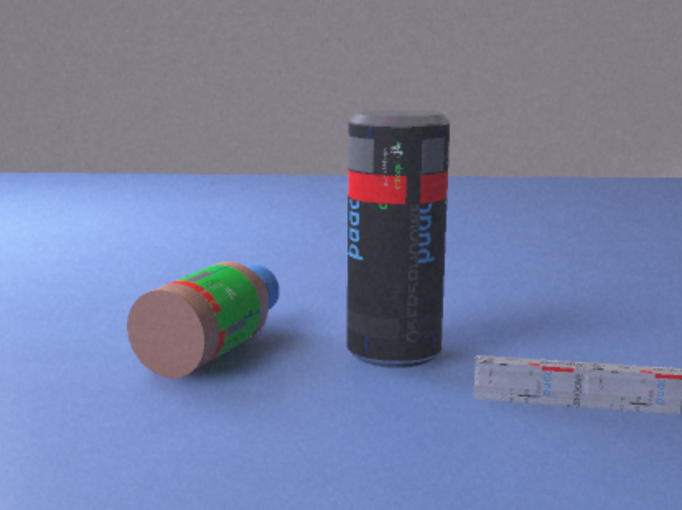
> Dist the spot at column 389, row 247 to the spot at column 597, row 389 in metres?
0.124 metres.
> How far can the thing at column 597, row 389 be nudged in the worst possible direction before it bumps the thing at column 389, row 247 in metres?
0.042 metres.
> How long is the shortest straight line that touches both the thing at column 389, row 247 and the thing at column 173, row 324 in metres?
0.047 metres.
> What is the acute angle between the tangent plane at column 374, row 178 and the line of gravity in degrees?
0 degrees.
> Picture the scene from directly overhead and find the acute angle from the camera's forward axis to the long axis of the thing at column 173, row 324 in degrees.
23 degrees.
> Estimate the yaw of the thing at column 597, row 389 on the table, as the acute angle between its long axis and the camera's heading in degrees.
80 degrees.
